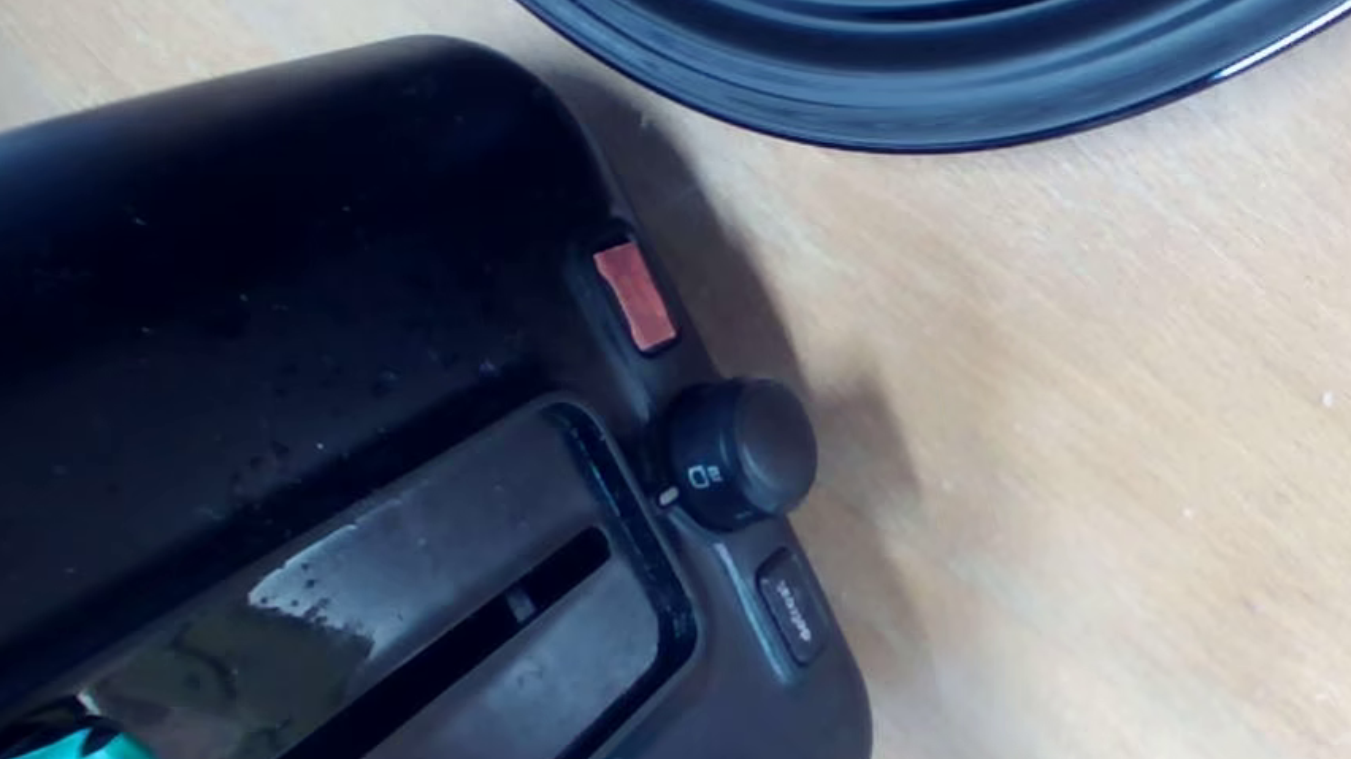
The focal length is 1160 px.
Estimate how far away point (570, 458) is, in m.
0.311
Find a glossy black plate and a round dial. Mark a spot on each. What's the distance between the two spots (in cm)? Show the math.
Glossy black plate: at (930, 65), depth ≈ 31.9 cm
Round dial: at (738, 452), depth ≈ 32.3 cm
Offset across the image ≈ 11.7 cm
Depth offset = 32.3 − 31.9 = 0.4 cm
Distance = √(offset across the image² + depth offset²) = √(11.7² + 0.4²) = 11.7 cm
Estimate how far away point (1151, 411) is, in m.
0.341
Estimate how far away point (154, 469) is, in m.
0.230
